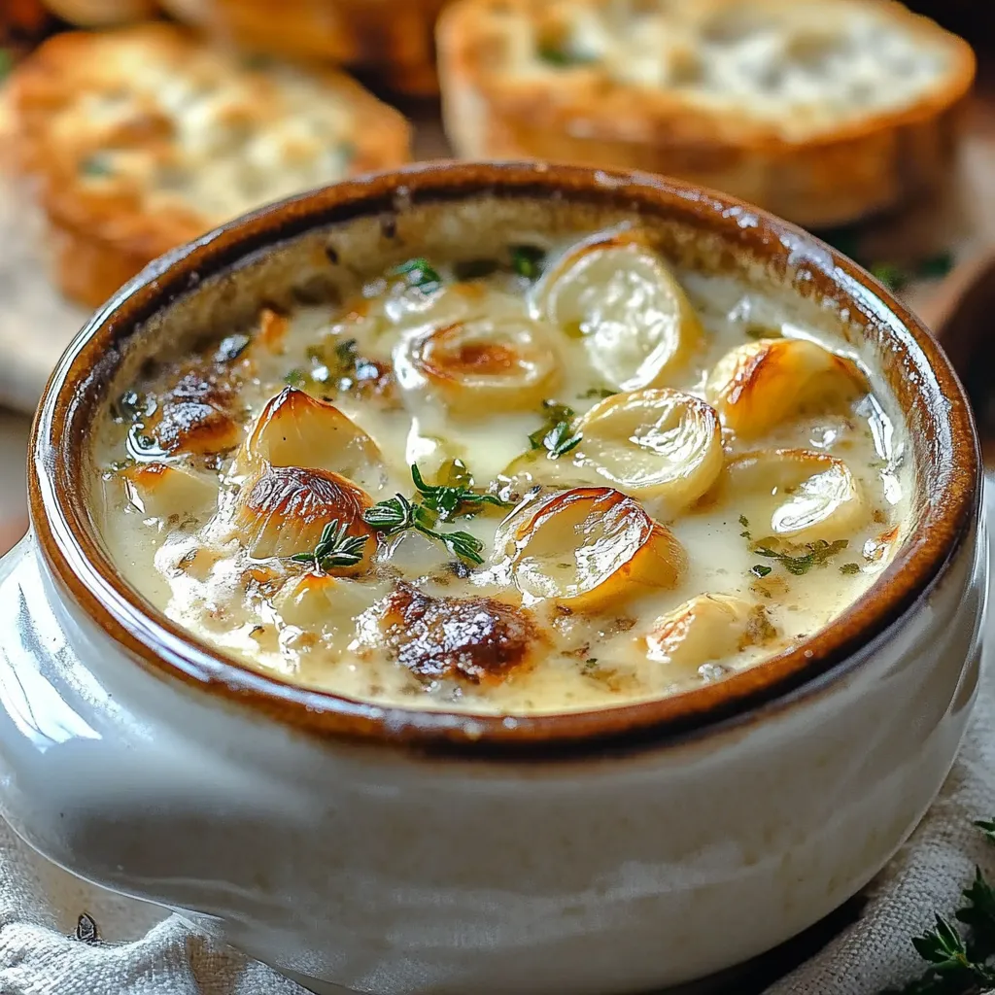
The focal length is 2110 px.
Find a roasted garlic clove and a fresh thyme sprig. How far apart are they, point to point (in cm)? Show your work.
Roasted garlic clove: pixel (587, 547), depth: about 26.7 cm
Fresh thyme sprig: pixel (431, 514), depth: about 27.6 cm
Offset across the image: about 2.0 cm
Depth offset = 27.6 - 26.7 = 0.9 cm
Total distance = sqrt(offset across the image^2 + depth offset^2) = sqrt(2.0^2 + 0.9^2) = 2.2 cm
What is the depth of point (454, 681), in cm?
24.9
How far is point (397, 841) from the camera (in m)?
0.234
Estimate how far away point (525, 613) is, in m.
0.260
